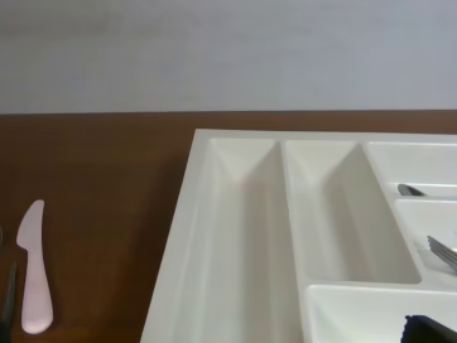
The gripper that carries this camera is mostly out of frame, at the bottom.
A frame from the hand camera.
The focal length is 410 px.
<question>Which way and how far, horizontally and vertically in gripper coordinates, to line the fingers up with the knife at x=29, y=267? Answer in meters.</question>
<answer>left 0.151 m / down 0.133 m</answer>
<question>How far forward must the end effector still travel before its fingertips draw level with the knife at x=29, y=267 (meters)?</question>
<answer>approx. 0.209 m</answer>
